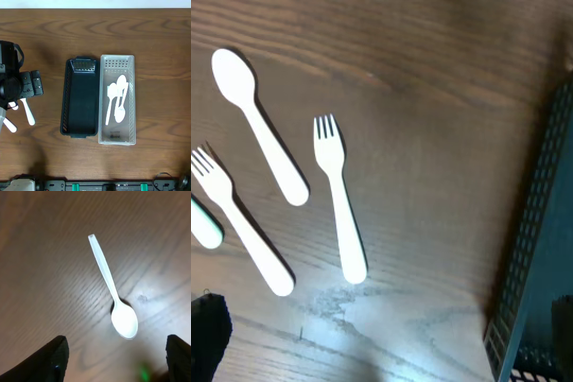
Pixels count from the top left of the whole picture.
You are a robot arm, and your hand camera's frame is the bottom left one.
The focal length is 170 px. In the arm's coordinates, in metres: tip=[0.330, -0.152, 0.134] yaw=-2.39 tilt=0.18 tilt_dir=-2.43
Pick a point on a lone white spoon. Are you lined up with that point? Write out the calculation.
Lone white spoon: at (113, 294)
Spot straight below the gripper: (95, 265)
Offset right in the image ~ 0.025 m
Offset up in the image ~ -0.045 m
Image right, in the arm's axes = (cos(yaw), sin(yaw)) = (cos(-2.39), sin(-2.39)) = (-0.731, -0.683)
Image up, in the arm's axes = (-sin(yaw), cos(yaw)) = (0.683, -0.731)
Move = offset right * image right + offset up * image up = 0.025 * (-0.731, -0.683) + (-0.045) * (0.683, -0.731) = (-0.049, 0.016) m
New position = tip + move = (0.330, -0.152) + (-0.049, 0.016) = (0.281, -0.136) m
Length of the move = sqrt((-0.049)**2 + 0.016**2) = 0.052 m
Lined up (within 0.02 m)? 0.052 >= 0.02, so no
